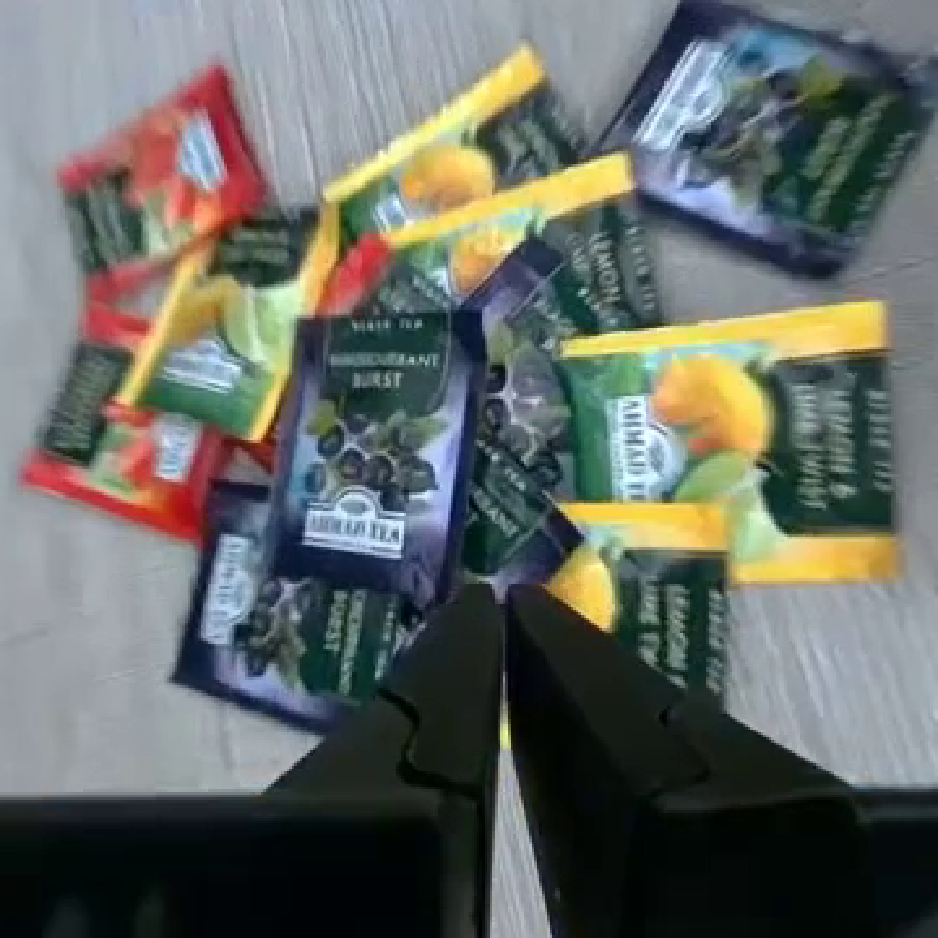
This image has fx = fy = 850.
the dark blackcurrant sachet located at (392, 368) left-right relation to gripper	left
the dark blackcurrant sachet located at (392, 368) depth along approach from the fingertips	0.138 m
